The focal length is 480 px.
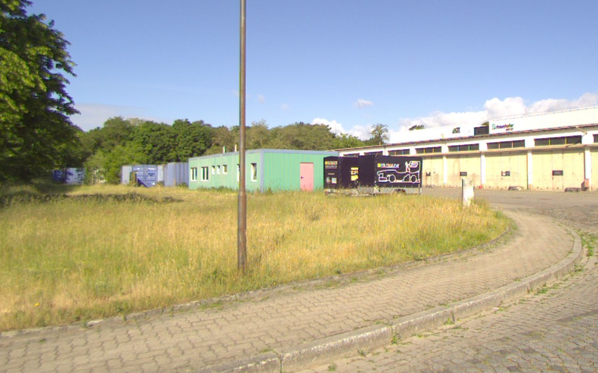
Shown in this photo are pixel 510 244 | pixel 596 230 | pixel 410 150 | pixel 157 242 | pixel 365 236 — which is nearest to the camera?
pixel 365 236

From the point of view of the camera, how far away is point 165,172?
49.4 meters

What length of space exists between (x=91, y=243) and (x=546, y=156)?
43833mm

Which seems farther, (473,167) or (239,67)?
(473,167)

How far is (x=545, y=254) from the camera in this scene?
8142 millimetres

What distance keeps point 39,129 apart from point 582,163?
40695 mm

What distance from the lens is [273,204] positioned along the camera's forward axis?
13.7 m

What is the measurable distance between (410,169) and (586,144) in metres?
24.1

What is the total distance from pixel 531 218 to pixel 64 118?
15237mm

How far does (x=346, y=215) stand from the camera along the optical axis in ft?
36.5

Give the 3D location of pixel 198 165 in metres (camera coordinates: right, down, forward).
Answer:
(-8.42, -1.80, 41.92)

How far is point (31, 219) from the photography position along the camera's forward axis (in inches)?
457

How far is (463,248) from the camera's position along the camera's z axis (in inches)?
336

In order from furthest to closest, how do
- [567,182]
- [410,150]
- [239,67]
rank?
[410,150] > [567,182] > [239,67]

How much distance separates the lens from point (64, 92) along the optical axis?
18.7 m

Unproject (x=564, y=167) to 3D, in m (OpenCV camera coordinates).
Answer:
(24.25, -1.62, 41.42)

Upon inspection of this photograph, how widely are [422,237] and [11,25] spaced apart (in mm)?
14513

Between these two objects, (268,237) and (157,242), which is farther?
(157,242)

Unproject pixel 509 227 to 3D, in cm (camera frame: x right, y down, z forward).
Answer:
(529, 99, 1161)

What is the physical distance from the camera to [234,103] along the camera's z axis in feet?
20.3

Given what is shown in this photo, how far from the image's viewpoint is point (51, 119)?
16.5 meters

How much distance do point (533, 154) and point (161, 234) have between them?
43601 mm

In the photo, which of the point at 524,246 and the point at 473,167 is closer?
the point at 524,246
